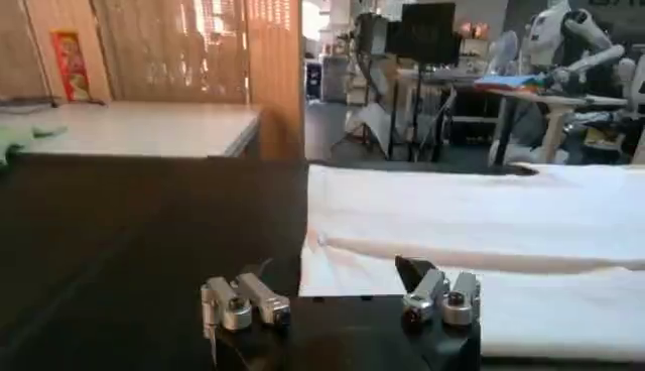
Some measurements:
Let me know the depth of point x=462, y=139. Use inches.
151.5
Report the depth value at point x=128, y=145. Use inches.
25.1
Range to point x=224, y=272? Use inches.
11.5
